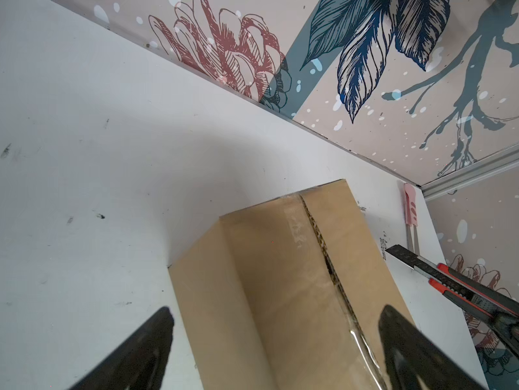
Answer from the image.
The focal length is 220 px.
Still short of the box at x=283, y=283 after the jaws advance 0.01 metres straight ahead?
Yes
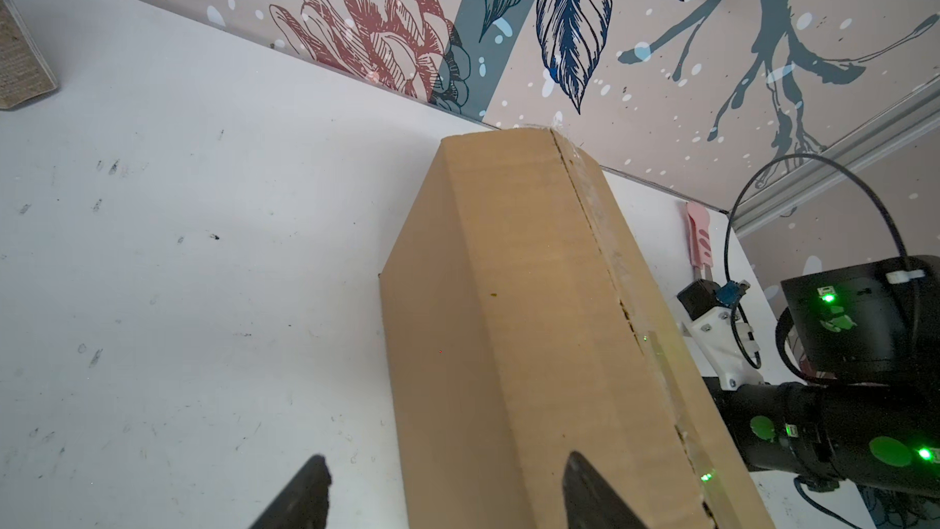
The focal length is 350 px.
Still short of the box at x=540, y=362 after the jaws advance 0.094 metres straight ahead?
No
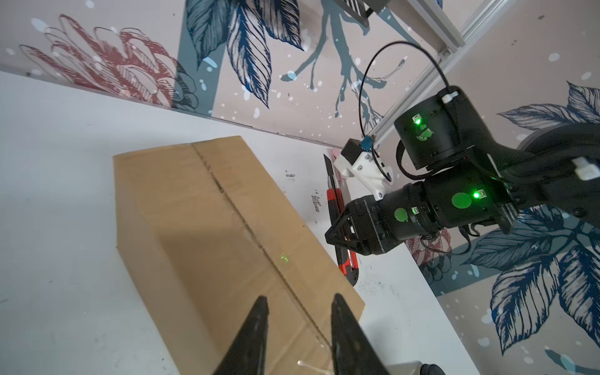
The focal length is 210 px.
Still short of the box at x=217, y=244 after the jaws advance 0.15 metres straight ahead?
No
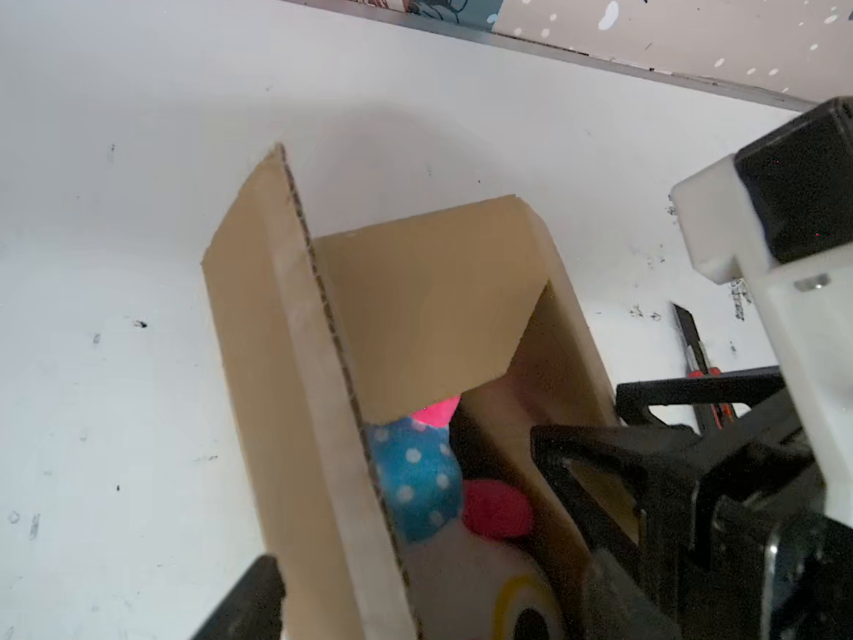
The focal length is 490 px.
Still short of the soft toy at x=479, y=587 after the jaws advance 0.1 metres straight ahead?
No
